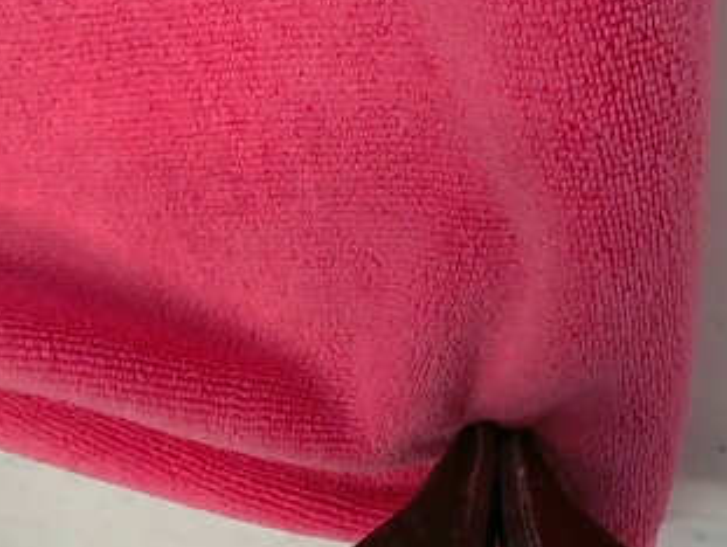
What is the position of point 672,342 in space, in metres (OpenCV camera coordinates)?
(0.042, 0.009, 0.120)

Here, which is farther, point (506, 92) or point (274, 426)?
point (274, 426)

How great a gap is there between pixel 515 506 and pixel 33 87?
0.296 feet

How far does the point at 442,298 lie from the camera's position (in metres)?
0.129

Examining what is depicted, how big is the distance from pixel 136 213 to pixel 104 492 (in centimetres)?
8.5

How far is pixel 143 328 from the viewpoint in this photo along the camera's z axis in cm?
15.1

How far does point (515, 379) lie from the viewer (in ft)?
0.424

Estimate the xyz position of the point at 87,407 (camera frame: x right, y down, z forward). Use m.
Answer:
(-0.045, 0.022, 0.158)

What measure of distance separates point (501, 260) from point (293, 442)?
0.049 meters

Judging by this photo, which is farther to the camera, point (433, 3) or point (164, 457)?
point (164, 457)

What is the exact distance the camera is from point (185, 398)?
14.9 centimetres

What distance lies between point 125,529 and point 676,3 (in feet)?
0.535

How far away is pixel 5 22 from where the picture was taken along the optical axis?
0.137 m

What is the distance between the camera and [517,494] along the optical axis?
108 millimetres

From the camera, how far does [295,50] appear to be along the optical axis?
0.123 m

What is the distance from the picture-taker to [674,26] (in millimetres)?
101

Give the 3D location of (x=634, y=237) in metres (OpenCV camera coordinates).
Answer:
(0.034, -0.005, 0.112)

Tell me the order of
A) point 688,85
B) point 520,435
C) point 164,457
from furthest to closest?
point 164,457 → point 520,435 → point 688,85

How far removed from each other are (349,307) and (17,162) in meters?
0.055

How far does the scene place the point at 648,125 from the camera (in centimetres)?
10.6

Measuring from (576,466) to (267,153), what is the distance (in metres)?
0.063

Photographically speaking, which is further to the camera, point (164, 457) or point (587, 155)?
point (164, 457)

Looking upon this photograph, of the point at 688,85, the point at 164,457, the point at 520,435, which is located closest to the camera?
the point at 688,85
